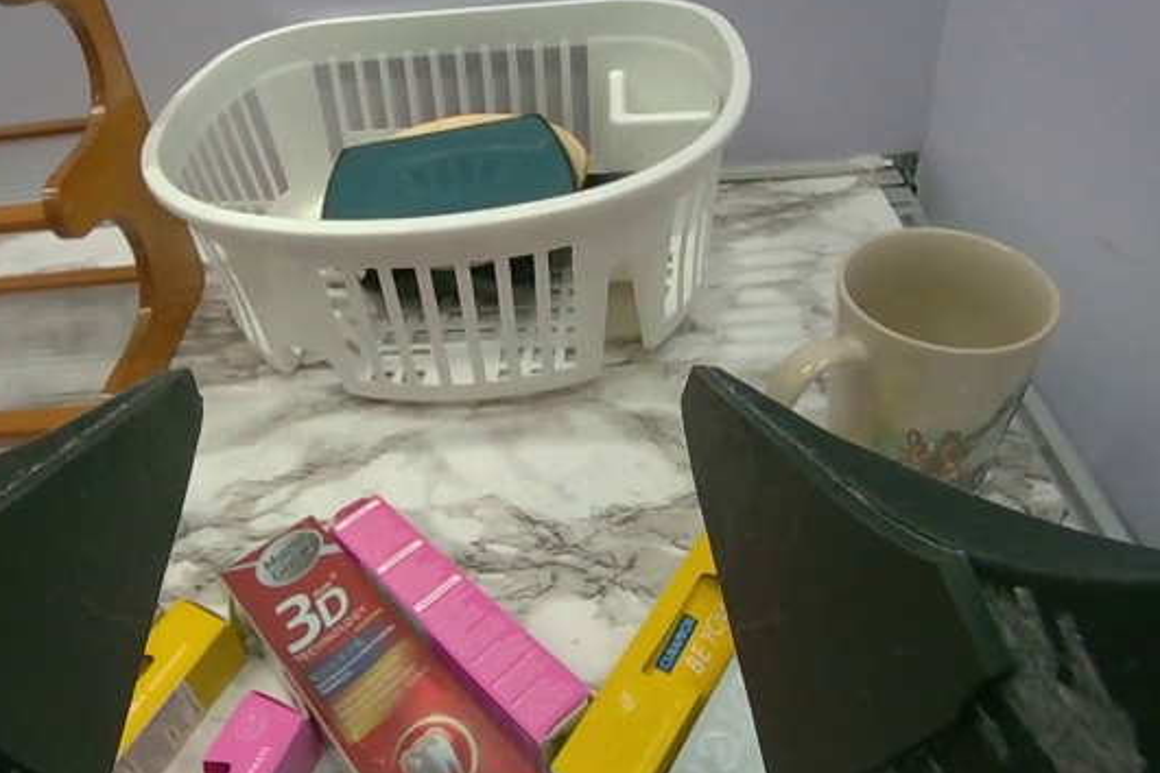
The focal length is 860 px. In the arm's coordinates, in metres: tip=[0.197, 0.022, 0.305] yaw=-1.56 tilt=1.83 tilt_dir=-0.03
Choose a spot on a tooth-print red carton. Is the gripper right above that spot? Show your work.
Tooth-print red carton: at (409, 730)
Going straight down, the gripper lands: below the image
Gap right in the image ≈ -0.052 m
Gap up in the image ≈ 0.073 m
Image right, in the arm's axes = (cos(yaw), sin(yaw)) = (cos(-1.56), sin(-1.56)) = (0.011, -1.000)
Image up, in the arm's axes = (-sin(yaw), cos(yaw)) = (1.000, 0.011)
Move = gap right × image right + gap up × image up = -0.052 × (0.011, -1.000) + 0.073 × (1.000, 0.011) = (0.072, 0.053) m
Goal = tip + move = (0.197, 0.022) + (0.072, 0.053) = (0.269, 0.075) m
Distance to move = √(0.072² + 0.053²) = 0.089 m
Lined up (within 0.02 m)? 0.089 ≥ 0.02, so no
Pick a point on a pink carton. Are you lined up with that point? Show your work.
Pink carton: at (536, 697)
Going straight down, the gripper lands: below the image
Gap right in the image ≈ 0.001 m
Gap up in the image ≈ 0.086 m
Image right, in the arm's axes = (cos(yaw), sin(yaw)) = (cos(-1.56), sin(-1.56)) = (0.011, -1.000)
Image up, in the arm's axes = (-sin(yaw), cos(yaw)) = (1.000, 0.011)
Move = gap right × image right + gap up × image up = 0.001 × (0.011, -1.000) + 0.086 × (1.000, 0.011) = (0.086, 0.000) m
Goal = tip + move = (0.197, 0.022) + (0.086, 0.000) = (0.283, 0.022) m
Distance to move = √(0.086² + 0.000²) = 0.086 m
Lined up (within 0.02 m)? 0.086 ≥ 0.02, so no
